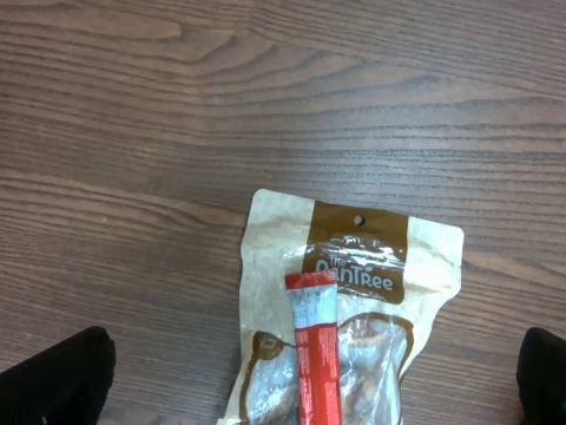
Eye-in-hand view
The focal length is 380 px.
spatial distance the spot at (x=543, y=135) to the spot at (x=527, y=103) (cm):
2.6
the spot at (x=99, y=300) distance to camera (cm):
28.8
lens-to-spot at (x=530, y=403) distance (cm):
7.9
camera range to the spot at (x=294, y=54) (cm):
26.9
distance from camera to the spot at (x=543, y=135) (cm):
26.3
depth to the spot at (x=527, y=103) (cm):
26.2
